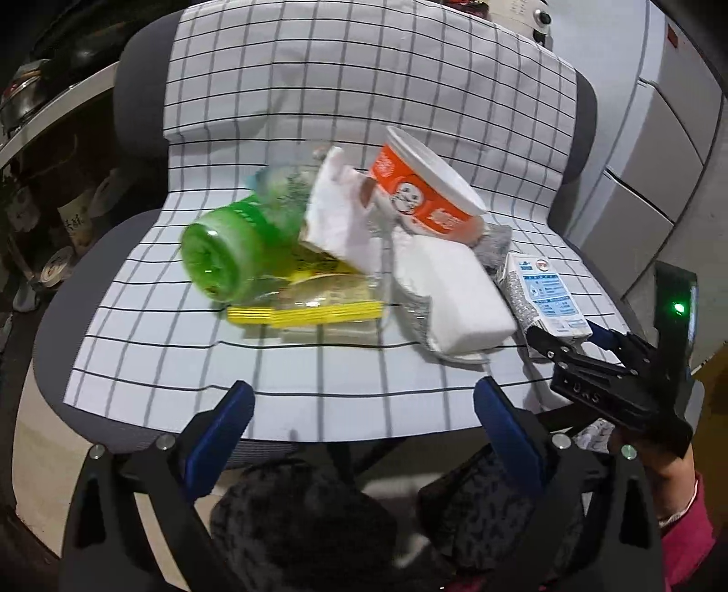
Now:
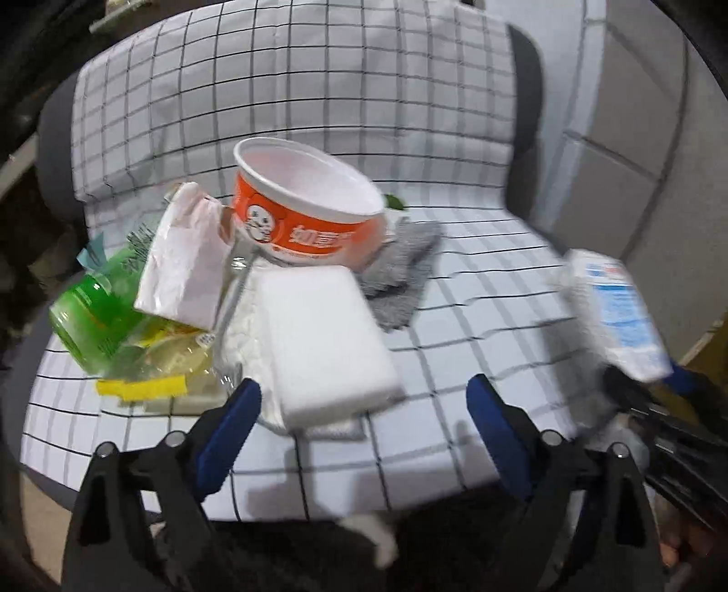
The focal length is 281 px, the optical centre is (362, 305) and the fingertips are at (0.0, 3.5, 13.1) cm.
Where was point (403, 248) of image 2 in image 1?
[494, 241]
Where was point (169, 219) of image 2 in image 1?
[327, 173]
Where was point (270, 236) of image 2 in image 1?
[413, 210]
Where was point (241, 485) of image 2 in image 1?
[396, 404]
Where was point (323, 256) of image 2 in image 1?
[442, 234]
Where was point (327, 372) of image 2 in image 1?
[482, 311]
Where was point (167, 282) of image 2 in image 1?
[332, 225]
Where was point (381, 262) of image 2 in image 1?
[481, 248]
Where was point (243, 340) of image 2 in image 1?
[410, 284]
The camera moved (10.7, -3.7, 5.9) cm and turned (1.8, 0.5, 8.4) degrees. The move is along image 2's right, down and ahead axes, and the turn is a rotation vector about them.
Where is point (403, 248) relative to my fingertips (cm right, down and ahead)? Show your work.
In image 1: (494, 241)
Lens distortion: too large to triangulate
Depth: about 25.0 cm
Right of the camera = (x - centre x) * depth / focal length = (403 - 362) * 25.0 / 281 = 3.6 cm
Down from the camera = (y - centre y) * depth / focal length = (248 - 305) * 25.0 / 281 = -5.1 cm
From the fingertips = (right, down, depth) - fingertips = (3.6, -5.1, 25.0) - (0.0, 3.5, 13.1) = (3.6, -8.6, 11.9) cm
Is that point where the fingertips would close? no
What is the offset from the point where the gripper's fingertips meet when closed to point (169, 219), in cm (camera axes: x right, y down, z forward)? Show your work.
In image 1: (327, 173)
Lens distortion: too large to triangulate
Depth: about 18.1 cm
Right of the camera: about -15.7 cm
Down from the camera: about -7.0 cm
From the fingertips = (right, down, depth) - fingertips = (-15.7, -7.0, 18.1) - (0.0, 3.5, 13.1) = (-15.7, -10.5, 5.0) cm
Is that point where the fingertips would close? no
